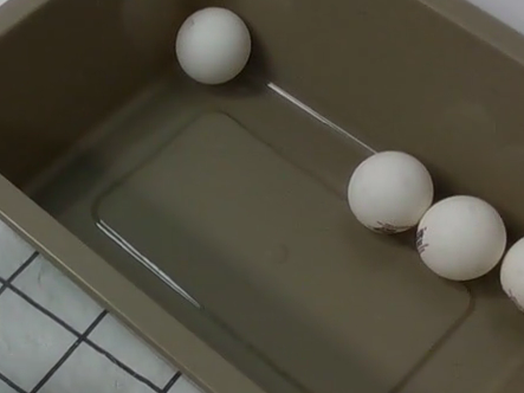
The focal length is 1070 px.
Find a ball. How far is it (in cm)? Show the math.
Location: (459, 233)
Endpoints: (416, 238), (505, 238)
Size in the image = 505 - 416 = 89 px
Physical size ≈ 4.0 cm
Depth = focal length · physical size / size in the image = 1070 · 4.0 / 89 = 48.1 cm
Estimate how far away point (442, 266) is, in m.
0.508
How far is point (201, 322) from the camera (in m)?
0.515
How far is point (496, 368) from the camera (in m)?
0.504
